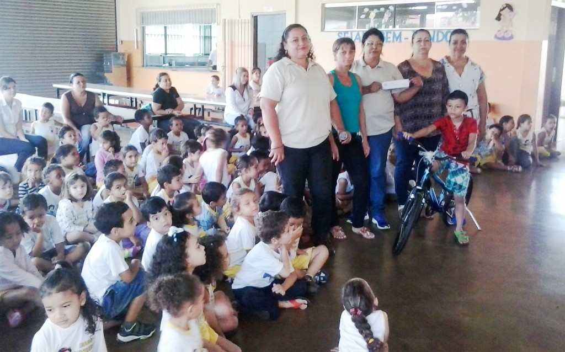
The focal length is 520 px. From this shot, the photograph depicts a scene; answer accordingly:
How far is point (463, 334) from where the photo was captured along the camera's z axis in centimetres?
263

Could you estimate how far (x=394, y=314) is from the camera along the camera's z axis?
9.29 feet

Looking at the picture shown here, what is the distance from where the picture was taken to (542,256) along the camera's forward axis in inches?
146

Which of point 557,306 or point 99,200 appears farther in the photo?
point 99,200

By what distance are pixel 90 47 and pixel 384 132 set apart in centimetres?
1109

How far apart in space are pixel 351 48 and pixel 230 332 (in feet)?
6.77

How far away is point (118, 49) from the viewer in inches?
532

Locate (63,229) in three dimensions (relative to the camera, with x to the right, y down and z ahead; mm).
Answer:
(-1462, 360, 3473)

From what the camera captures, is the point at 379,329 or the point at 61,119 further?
the point at 61,119

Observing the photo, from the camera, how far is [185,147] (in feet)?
14.8

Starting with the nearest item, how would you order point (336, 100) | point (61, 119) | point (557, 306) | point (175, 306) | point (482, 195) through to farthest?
point (175, 306), point (557, 306), point (336, 100), point (482, 195), point (61, 119)

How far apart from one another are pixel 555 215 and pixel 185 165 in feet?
10.9

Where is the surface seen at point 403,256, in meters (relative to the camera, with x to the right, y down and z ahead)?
(0.85, 0.57, 3.66)

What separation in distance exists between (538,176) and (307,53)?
421 cm

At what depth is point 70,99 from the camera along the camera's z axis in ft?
18.9

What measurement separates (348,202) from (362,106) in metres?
1.14

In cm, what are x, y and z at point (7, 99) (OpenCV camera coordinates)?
(-287, -80, 543)

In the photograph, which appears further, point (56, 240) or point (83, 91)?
point (83, 91)

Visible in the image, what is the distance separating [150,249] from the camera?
272cm

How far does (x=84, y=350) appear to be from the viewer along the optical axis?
6.45 ft

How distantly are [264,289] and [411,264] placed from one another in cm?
123

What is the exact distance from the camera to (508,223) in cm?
444

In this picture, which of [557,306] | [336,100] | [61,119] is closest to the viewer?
[557,306]
